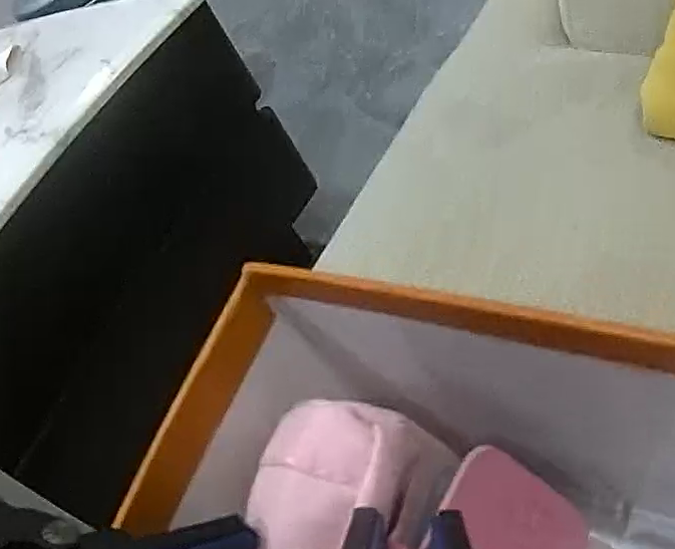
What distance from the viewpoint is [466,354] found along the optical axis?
5.68 inches

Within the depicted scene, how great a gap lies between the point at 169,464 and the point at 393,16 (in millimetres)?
1294

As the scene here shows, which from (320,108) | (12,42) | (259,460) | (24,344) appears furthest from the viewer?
(320,108)

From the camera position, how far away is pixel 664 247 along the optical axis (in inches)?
11.06

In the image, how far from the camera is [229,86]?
0.742 meters

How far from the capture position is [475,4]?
49.22 inches

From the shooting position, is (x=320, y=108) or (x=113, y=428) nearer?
(x=113, y=428)

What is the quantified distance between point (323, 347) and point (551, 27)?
1.067 feet

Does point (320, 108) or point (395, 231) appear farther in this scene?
point (320, 108)

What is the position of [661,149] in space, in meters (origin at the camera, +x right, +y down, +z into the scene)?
(0.143, -0.059, 0.313)

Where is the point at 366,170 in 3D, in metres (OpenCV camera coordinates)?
(0.039, -0.147, 1.056)

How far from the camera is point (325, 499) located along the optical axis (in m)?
0.144

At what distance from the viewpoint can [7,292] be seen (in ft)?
1.928

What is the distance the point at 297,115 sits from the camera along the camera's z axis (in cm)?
124.2

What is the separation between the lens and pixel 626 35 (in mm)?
391

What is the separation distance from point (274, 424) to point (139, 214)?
1.789 ft

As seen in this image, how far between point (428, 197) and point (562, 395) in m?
0.238

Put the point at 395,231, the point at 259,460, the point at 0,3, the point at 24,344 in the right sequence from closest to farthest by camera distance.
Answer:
the point at 259,460, the point at 395,231, the point at 24,344, the point at 0,3

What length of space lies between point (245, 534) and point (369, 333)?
50 mm

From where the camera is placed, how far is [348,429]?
15.0cm

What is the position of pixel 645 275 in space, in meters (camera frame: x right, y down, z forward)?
(0.119, -0.001, 0.277)

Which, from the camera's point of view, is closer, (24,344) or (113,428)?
(24,344)

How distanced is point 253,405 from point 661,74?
0.224 metres
